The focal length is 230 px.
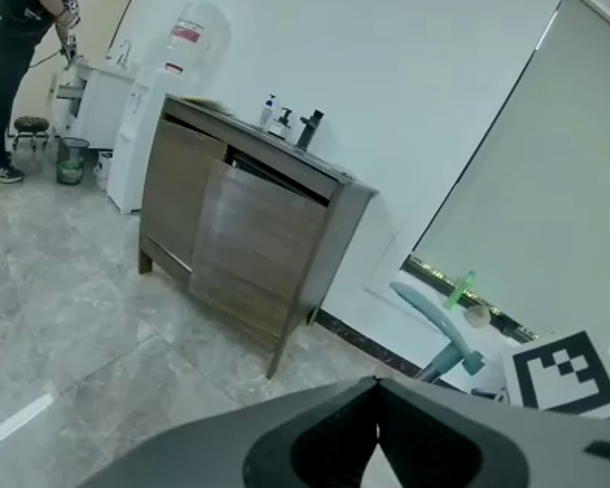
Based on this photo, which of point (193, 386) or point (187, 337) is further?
point (187, 337)

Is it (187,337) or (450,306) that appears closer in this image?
(187,337)

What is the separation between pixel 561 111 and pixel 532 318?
3.851 ft

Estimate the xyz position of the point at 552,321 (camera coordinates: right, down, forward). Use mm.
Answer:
(1368, 441, 795)

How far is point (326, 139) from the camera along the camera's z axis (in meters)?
1.059

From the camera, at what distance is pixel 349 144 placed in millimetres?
1016

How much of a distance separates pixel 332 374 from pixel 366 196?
79.4cm

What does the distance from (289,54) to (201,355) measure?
1430mm

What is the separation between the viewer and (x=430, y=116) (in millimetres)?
841

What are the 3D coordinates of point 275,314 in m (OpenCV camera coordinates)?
(-0.099, 0.223, 0.748)

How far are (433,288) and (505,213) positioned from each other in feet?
1.915

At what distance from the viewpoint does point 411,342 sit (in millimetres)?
1039

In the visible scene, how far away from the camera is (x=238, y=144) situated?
27.43 inches

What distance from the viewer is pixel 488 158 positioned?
88.1cm

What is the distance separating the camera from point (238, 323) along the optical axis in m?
0.817

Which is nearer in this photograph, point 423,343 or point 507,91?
point 507,91

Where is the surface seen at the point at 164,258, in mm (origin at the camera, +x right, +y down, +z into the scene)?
(-580, 52, 950)

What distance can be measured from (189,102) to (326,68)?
647 mm

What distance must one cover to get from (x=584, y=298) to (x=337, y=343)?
1483mm

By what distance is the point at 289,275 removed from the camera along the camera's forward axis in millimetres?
694

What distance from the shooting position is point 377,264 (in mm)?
1053
